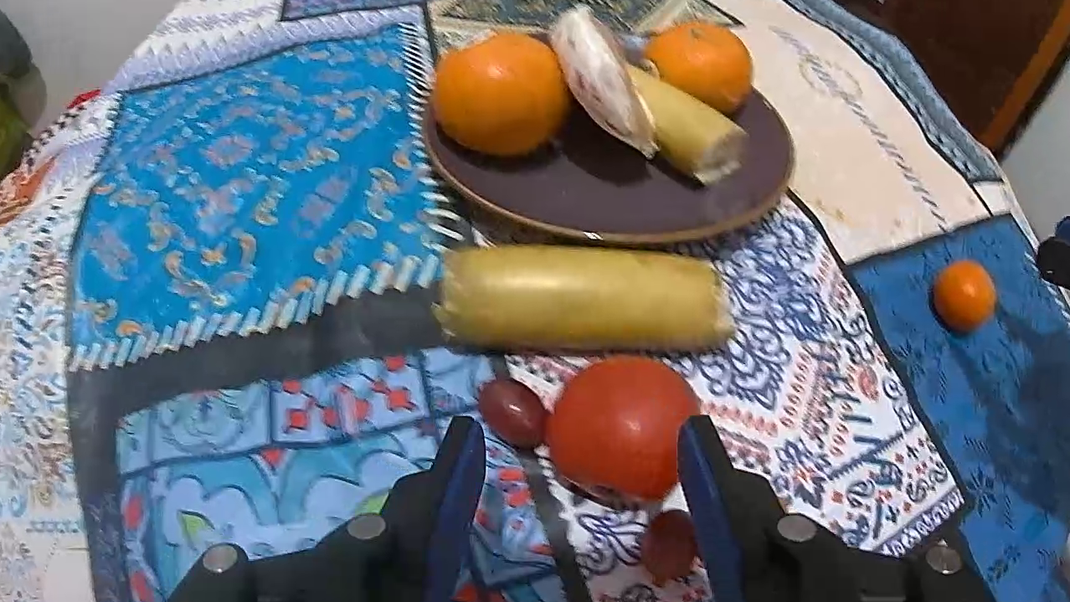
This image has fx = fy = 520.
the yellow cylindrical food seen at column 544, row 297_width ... 3.7cm.
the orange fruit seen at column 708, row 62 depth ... 24.8cm.
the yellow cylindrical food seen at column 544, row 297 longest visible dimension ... 10.3cm.
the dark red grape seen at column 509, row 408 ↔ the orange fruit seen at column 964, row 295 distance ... 22.7cm.
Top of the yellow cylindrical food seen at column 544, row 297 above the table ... 2.7cm.
